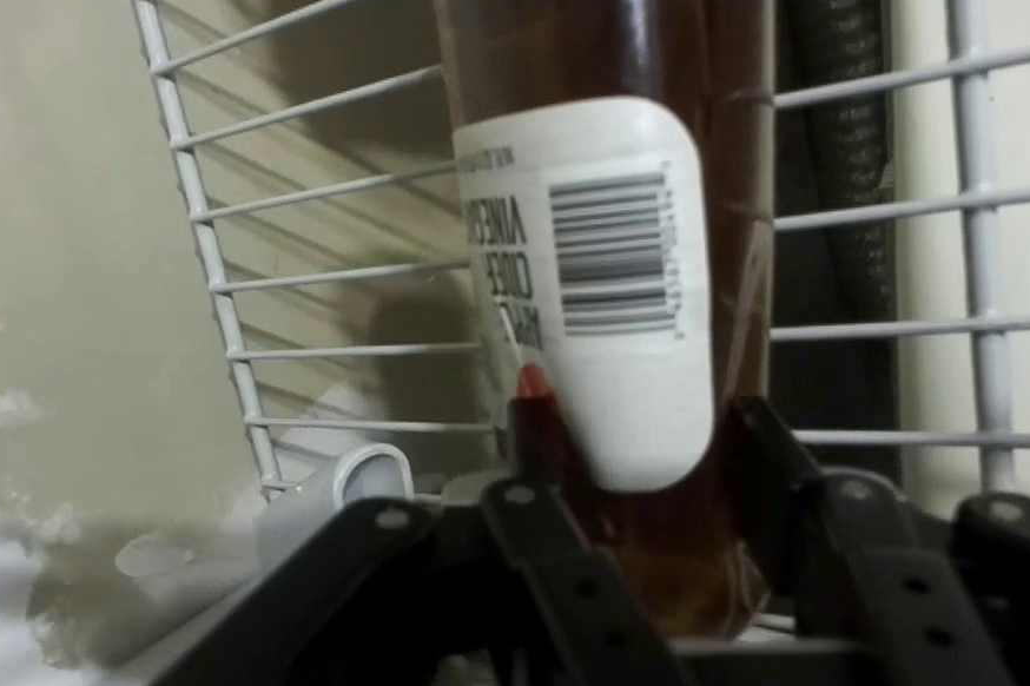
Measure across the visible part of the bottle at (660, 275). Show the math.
Actual span ≈ 5.4 cm
Edge pixels: (474, 275), (770, 275)
Span in the image = 770 - 474 = 296 px
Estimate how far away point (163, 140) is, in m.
0.319
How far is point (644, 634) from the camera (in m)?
0.090
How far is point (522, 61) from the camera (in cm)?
14.0
